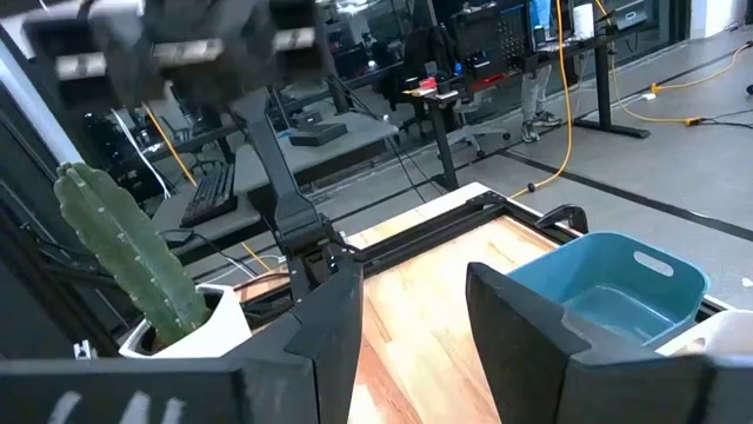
Operator: Robot self-check: advance 25 inches in gripper direction; still short of the cactus at pixel (x=115, y=230)?
Robot: No
Operator: Relative to my gripper, is the cactus at pixel (x=115, y=230) on the left or the right?
Robot: left
